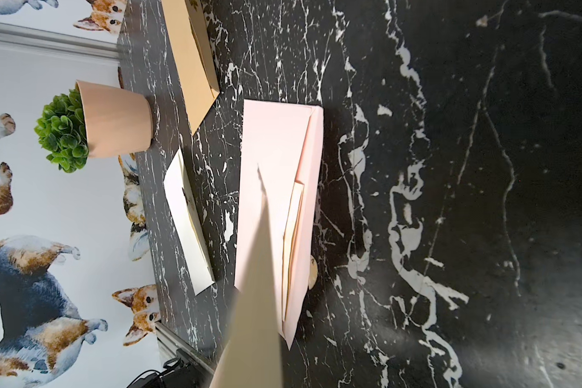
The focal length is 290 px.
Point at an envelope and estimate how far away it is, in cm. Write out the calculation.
Pixel: (198, 253)
Edges: (170, 164), (204, 289)
Size in the image = √((204 − 170)² + (289 − 164)²) = 130 px
Real size ≈ 21.6 cm
Depth = focal length × real size ÷ size in the image = 290 × 21.6 ÷ 130 = 48.2 cm
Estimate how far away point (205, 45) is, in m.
0.346
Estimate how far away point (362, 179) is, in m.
0.206
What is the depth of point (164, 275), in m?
0.674
